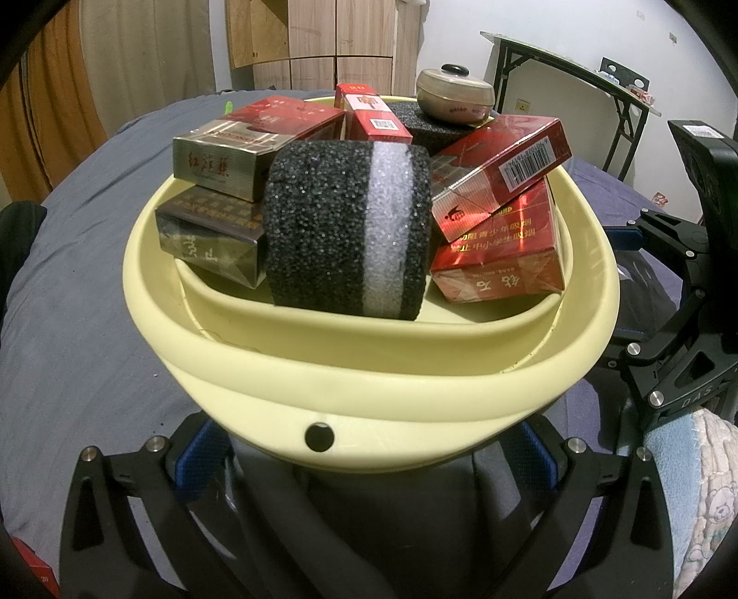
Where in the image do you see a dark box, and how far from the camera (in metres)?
[208, 235], 0.097 metres

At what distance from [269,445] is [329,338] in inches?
1.60

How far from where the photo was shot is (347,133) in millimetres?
157

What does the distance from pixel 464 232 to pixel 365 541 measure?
5.46 inches

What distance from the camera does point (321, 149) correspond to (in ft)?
0.27

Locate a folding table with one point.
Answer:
(577, 79)

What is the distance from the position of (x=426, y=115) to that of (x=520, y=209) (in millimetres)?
103

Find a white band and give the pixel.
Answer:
(387, 230)

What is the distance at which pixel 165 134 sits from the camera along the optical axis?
0.30 m

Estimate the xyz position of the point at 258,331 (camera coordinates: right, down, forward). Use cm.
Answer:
(-4.0, 1.1, 9.8)

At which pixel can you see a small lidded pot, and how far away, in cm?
(455, 95), 13.1 cm

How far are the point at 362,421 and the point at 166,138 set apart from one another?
0.46m

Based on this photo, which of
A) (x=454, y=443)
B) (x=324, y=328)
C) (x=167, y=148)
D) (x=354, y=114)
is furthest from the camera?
(x=167, y=148)

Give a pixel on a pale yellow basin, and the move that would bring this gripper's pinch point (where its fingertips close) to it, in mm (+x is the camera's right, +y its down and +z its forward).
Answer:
(369, 373), offset (1, -15, -56)

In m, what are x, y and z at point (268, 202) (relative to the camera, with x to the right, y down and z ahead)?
(-0.030, -0.030, 0.078)

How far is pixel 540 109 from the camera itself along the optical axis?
1.34 metres

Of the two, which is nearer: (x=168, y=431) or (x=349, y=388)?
(x=349, y=388)

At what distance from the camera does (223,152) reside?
0.10 metres

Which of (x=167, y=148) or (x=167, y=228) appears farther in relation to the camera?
(x=167, y=148)

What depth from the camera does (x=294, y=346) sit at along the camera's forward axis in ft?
0.32

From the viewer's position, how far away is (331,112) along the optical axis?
150 millimetres

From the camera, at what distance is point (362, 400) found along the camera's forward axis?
0.07m
